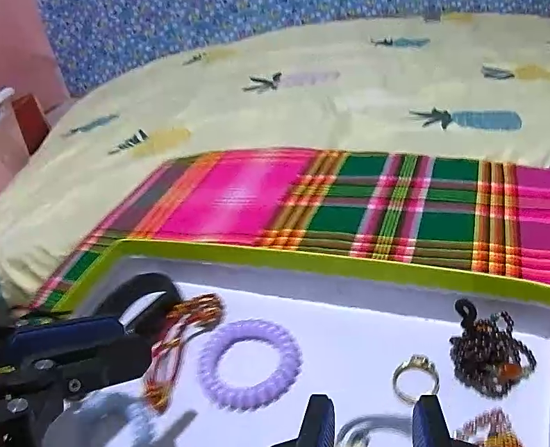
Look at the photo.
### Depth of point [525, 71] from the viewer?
Approximately 0.742 m

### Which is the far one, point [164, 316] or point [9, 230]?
Point [9, 230]

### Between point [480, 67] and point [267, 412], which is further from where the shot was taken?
Point [480, 67]

